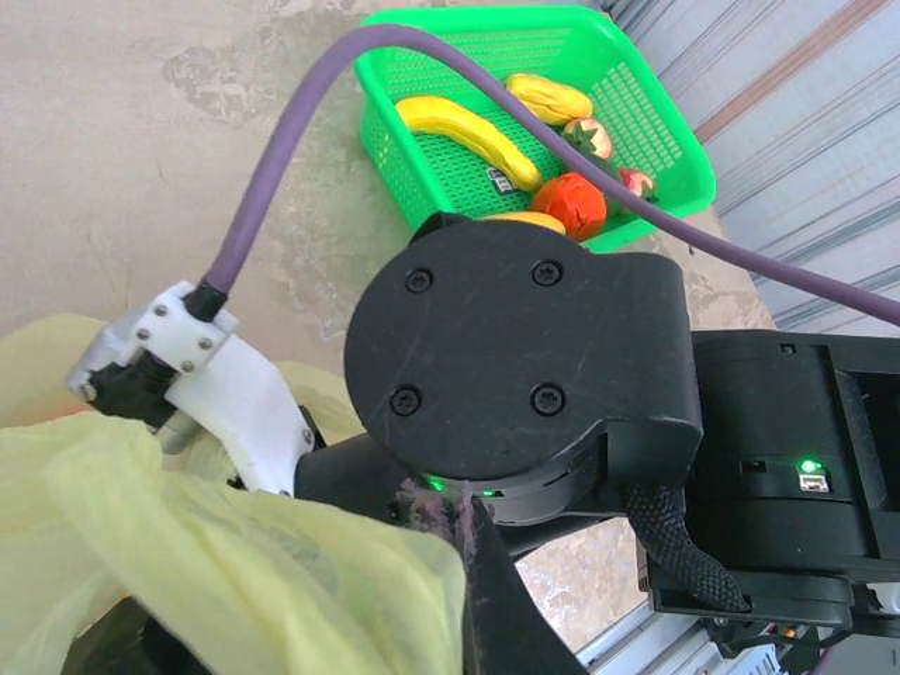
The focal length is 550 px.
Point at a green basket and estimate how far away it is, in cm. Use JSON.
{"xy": [570, 45], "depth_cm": 62.6}
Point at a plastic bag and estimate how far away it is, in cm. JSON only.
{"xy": [383, 587], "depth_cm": 8.2}
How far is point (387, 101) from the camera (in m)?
0.419
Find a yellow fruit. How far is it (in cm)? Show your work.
Pixel: (423, 113)
Edges: (403, 101), (541, 174)
Size in the image = √((541 − 403)² + (174 − 101)²) = 156 px
Actual size ≈ 15.8 cm
Distance from the camera = focal length × actual size / size in the image = 550 × 15.8 / 156 = 55.7 cm
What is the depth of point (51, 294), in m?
0.357
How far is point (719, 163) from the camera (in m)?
0.803
